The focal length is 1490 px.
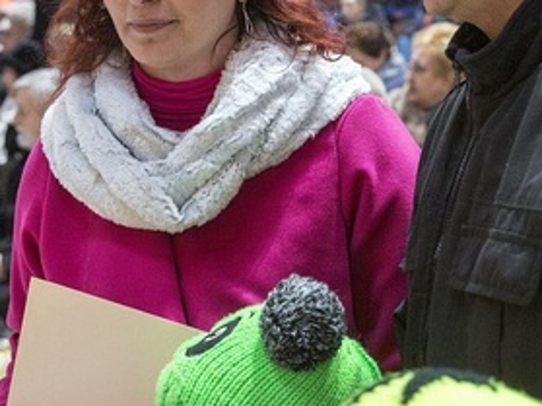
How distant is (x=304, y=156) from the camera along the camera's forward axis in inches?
83.5

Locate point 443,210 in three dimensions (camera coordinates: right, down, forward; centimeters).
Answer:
(19, 1, 169)

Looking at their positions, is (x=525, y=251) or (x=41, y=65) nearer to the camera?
(x=525, y=251)

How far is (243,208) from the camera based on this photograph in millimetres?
2116

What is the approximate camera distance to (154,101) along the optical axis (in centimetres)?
223

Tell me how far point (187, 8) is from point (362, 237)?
411 mm

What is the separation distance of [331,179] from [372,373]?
392 mm

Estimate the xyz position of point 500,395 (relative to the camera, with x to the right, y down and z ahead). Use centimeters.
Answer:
(19, 16, 124)

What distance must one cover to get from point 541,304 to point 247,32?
867mm

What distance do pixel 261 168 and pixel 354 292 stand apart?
0.72 ft

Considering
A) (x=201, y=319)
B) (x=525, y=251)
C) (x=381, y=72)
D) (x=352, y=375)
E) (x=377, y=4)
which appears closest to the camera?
(x=525, y=251)

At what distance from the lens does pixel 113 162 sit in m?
2.11

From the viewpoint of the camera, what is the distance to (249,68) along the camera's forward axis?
212cm

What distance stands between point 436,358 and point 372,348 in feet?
1.36

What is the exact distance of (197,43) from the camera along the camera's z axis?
7.07ft

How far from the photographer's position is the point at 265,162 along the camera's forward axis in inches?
82.1

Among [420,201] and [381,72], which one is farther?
[381,72]

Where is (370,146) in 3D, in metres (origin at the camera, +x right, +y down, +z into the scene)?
(0.14, -0.08, 2.12)

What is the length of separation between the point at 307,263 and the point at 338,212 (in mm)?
89

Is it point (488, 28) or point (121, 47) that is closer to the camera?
point (488, 28)

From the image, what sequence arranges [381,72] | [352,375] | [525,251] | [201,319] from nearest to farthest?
1. [525,251]
2. [352,375]
3. [201,319]
4. [381,72]

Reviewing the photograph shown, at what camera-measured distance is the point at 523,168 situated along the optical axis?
4.98 ft

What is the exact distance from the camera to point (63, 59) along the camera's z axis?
2354 millimetres
